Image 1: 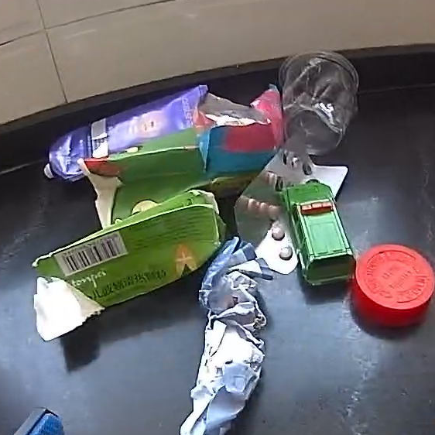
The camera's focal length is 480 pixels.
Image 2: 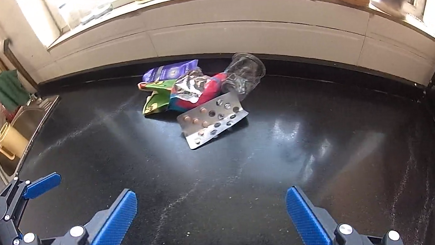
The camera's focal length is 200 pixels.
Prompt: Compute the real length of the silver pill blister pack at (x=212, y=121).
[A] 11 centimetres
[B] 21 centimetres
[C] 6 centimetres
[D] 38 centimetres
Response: A

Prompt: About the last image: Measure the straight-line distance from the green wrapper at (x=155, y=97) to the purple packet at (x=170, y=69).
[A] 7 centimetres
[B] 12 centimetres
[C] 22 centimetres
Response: A

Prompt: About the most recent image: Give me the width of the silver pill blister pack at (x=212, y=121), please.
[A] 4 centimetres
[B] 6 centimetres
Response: B

